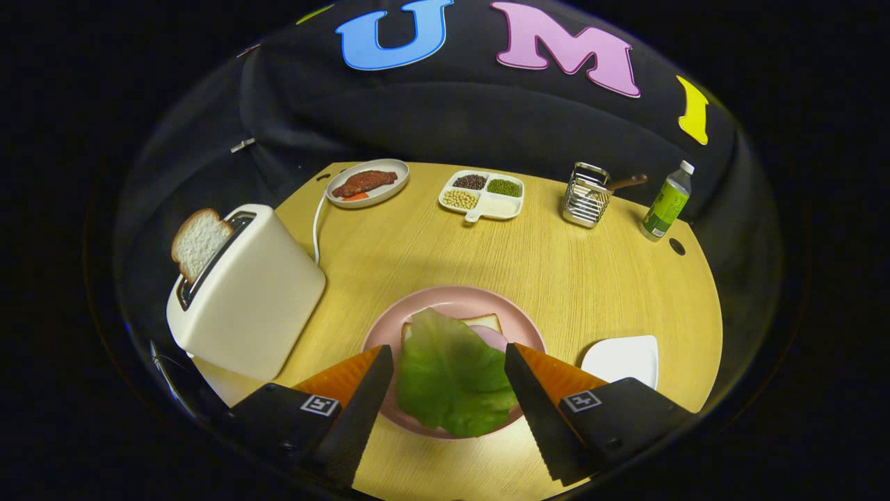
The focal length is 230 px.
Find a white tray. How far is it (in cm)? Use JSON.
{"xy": [498, 206], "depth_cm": 41.3}
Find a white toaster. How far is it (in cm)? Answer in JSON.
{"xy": [254, 268], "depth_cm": 17.4}
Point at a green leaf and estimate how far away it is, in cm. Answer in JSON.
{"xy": [452, 387], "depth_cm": 18.0}
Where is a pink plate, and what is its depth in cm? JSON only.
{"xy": [462, 301], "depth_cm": 27.5}
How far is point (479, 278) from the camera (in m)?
0.316
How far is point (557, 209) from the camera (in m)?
0.433
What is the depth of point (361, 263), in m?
0.339
